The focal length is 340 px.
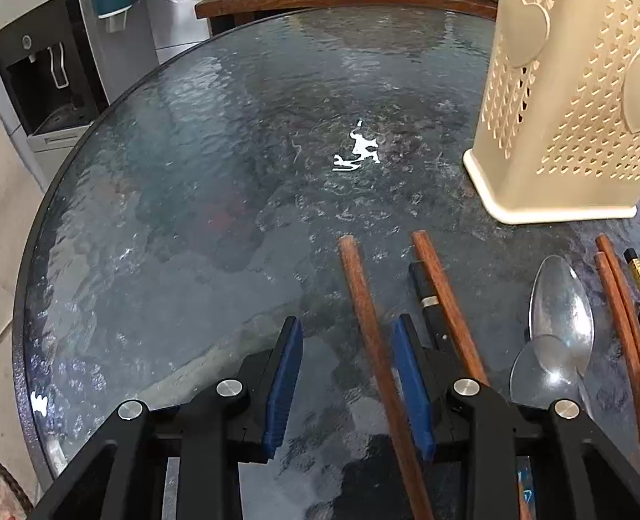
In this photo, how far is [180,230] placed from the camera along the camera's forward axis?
0.176m

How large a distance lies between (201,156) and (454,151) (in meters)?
0.169

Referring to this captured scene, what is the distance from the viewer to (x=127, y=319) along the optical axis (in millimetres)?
146

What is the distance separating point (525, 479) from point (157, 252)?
20.0 cm

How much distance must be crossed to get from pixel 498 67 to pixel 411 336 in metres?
0.139

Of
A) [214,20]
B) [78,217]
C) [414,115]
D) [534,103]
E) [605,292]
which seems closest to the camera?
[534,103]

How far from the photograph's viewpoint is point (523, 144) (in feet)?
0.421

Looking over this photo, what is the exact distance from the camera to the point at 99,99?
1.798 feet

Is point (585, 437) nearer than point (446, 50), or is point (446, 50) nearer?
point (585, 437)

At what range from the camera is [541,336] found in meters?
0.113

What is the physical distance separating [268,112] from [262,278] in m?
0.145

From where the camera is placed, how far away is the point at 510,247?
0.157 meters

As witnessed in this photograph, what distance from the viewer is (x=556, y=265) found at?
0.125 metres

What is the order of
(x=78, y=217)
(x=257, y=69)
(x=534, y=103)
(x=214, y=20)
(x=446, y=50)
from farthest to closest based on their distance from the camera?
(x=214, y=20), (x=446, y=50), (x=257, y=69), (x=78, y=217), (x=534, y=103)

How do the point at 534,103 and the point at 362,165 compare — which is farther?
the point at 362,165

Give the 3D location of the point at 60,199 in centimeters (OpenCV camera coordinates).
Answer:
(-20.2, -4.2, 20.2)

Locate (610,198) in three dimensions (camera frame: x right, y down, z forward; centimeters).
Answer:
(17.8, -3.5, 15.0)

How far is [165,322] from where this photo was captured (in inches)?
5.72

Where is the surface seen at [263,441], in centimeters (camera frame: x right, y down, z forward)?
(-1.3, 3.9, 6.6)

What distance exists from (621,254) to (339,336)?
0.179m

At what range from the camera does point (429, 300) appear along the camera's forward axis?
0.137 meters

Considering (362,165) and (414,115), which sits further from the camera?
(414,115)

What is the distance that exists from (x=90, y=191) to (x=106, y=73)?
1.830 ft
